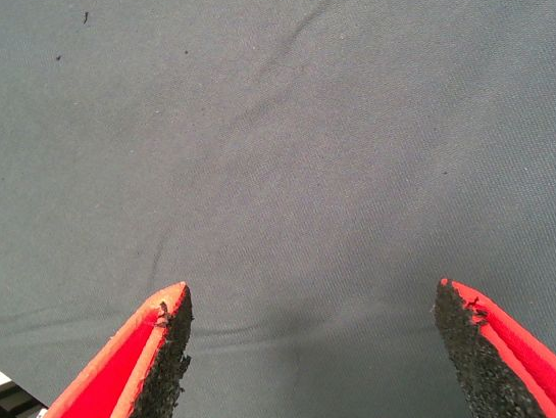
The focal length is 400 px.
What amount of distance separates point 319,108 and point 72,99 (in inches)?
4.53

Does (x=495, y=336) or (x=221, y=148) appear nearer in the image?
(x=495, y=336)

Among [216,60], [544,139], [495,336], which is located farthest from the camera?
[216,60]

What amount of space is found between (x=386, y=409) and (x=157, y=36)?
7.46 inches

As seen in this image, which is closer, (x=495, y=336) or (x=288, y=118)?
(x=495, y=336)

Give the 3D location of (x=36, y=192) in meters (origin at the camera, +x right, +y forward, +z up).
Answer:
(-0.116, 0.189, 0.008)

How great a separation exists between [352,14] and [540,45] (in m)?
0.073

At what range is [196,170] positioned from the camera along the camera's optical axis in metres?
0.174

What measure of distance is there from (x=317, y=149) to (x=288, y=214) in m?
0.030

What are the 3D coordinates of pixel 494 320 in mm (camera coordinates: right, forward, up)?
(44, 79, -23)

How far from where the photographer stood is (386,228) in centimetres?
16.1

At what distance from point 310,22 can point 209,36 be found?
0.044m

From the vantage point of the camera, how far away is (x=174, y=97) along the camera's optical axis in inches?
6.84

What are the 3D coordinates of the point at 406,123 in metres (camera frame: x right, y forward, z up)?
(0.052, 0.158, 0.035)

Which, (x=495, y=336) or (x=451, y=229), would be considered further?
(x=451, y=229)

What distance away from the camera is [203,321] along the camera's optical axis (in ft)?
0.583

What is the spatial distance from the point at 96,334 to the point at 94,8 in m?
0.151

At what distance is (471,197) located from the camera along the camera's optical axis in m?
0.155

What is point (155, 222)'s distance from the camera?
0.179 meters

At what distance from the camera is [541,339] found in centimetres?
15.3

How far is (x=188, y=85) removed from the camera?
6.79 inches

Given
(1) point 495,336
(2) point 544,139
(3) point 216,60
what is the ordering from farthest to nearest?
(3) point 216,60
(2) point 544,139
(1) point 495,336

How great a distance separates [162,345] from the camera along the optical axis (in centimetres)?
7.7
